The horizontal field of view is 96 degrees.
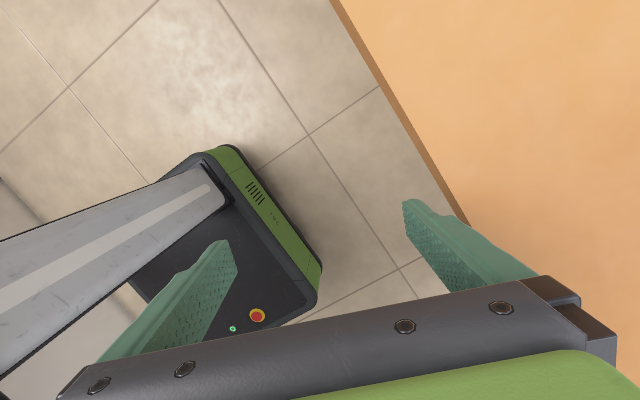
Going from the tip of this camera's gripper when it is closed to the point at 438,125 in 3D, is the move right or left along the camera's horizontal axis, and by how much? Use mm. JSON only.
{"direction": "right", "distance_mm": 80}

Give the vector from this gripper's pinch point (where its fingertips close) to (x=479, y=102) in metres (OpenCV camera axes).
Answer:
(0.104, -0.086, 0.002)

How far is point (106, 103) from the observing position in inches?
39.92

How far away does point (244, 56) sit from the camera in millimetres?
934

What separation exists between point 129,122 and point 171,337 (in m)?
1.151

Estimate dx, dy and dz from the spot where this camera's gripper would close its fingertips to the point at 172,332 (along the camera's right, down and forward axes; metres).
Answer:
(-0.054, 0.027, -0.073)

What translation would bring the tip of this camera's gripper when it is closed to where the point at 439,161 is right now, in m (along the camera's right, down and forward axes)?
(0.083, -0.050, 0.015)

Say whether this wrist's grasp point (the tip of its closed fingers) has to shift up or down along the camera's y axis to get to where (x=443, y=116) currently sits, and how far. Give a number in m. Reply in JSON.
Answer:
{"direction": "up", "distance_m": 0.078}

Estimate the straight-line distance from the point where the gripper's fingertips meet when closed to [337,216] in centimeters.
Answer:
88.5

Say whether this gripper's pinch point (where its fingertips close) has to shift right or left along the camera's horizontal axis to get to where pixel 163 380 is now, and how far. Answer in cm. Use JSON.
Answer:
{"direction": "left", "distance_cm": 3.3}

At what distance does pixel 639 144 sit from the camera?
0.186m

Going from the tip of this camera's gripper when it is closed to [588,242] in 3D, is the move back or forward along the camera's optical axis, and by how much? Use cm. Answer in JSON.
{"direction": "forward", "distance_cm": 2.3}

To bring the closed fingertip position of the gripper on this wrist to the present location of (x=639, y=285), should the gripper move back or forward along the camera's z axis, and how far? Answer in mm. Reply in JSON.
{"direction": "forward", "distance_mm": 29}

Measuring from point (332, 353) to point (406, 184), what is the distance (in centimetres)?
99.9

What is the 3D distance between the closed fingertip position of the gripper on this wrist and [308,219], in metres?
0.896

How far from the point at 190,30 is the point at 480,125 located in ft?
3.351

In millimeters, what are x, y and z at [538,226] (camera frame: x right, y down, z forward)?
(155, 19, 207)

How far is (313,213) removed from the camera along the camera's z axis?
1.070 metres

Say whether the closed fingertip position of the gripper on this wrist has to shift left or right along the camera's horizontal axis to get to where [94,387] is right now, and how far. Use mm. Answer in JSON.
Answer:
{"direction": "left", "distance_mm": 50}

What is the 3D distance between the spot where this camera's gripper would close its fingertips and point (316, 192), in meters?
0.863
